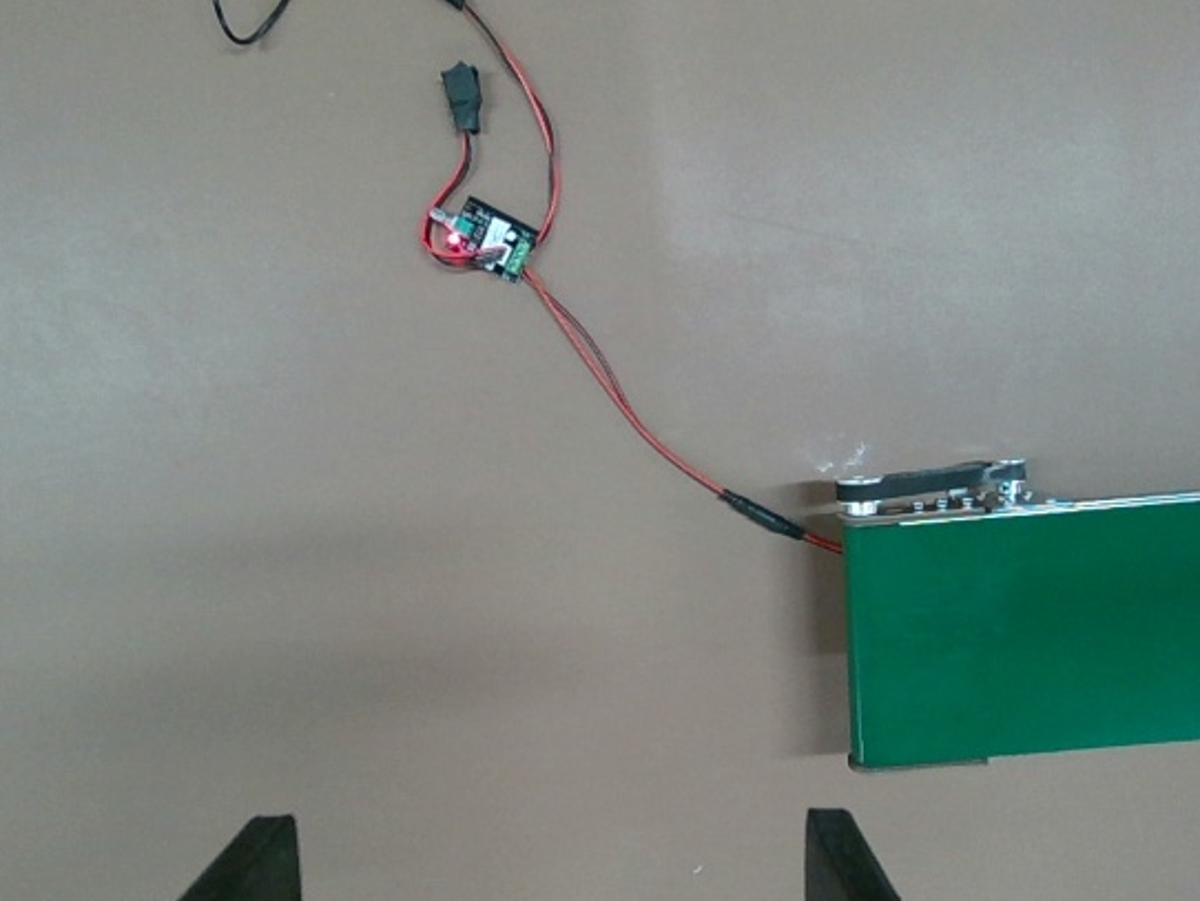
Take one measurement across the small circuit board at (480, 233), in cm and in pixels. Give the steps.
Real size ≈ 5.1 cm
Edges: (452, 220), (528, 257)
Apparent size = √((528 - 452)² + (257 - 220)²) = 85 px
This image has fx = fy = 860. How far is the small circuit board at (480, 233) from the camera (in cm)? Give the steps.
Depth = focal length × real size / apparent size = 860 × 5.1 / 85 = 51.6 cm
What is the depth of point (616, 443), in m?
0.56
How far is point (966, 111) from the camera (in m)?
0.52
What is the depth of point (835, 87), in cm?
52.1
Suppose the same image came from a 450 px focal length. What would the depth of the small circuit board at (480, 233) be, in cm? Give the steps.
Depth = focal length × real size / apparent size = 450 × 5.1 / 85 = 27.0 cm
